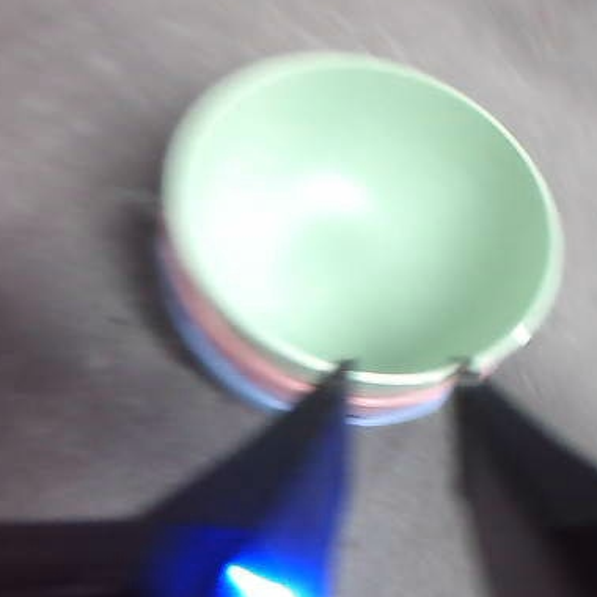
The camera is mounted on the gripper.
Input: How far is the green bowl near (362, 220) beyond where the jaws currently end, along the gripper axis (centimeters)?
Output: 22.5
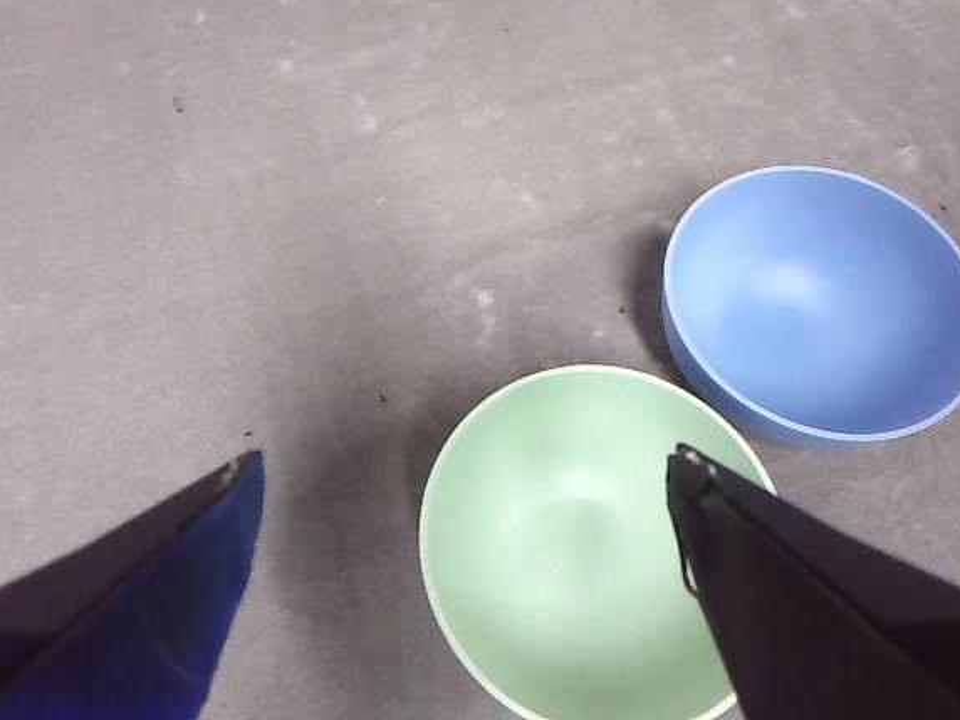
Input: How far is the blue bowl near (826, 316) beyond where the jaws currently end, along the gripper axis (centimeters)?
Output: 28.8
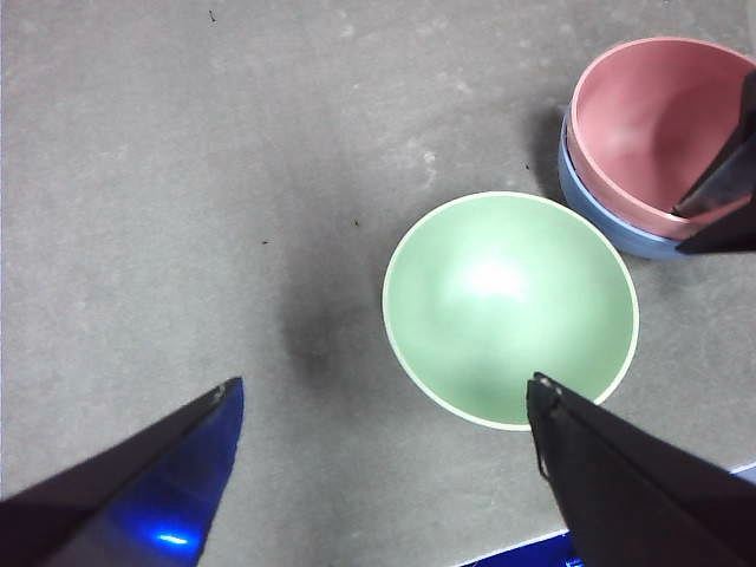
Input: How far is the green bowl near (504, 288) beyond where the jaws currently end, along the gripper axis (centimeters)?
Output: 24.9
